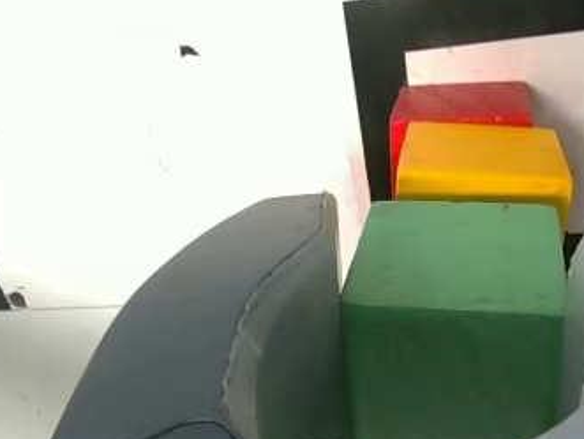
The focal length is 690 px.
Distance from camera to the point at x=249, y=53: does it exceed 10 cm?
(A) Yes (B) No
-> A
